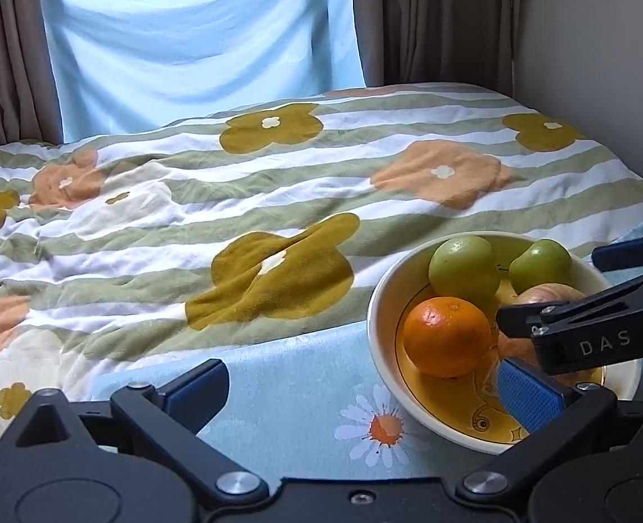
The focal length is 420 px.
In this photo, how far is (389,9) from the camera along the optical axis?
1220mm

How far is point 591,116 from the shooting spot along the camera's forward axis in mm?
990

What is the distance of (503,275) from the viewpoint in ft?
1.07

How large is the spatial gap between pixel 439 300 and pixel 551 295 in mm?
72

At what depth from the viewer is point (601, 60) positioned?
2.874ft

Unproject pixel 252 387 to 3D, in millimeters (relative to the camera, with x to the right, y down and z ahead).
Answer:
(-50, 88, 284)

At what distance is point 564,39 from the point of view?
0.99 metres

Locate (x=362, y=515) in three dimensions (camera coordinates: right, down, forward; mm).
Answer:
(5, 38, 55)

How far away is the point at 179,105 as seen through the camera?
4.465 ft

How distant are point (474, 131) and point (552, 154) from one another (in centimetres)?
21.0

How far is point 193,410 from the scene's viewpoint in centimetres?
12.0

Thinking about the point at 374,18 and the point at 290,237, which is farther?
the point at 374,18

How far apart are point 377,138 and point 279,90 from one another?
0.65 m

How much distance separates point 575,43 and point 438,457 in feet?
4.10

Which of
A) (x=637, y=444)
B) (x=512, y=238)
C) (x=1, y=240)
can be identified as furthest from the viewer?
(x=1, y=240)

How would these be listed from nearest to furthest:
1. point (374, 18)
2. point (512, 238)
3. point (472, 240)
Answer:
point (472, 240) → point (512, 238) → point (374, 18)

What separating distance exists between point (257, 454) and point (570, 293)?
222 mm

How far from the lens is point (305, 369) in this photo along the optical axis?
0.956 feet

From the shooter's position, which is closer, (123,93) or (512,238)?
(512,238)

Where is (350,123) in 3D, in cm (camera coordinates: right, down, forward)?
(6.8, -34.4, 100.4)

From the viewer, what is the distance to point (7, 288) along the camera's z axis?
0.69m

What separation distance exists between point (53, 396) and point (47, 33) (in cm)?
155.0

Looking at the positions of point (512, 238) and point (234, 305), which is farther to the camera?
point (234, 305)
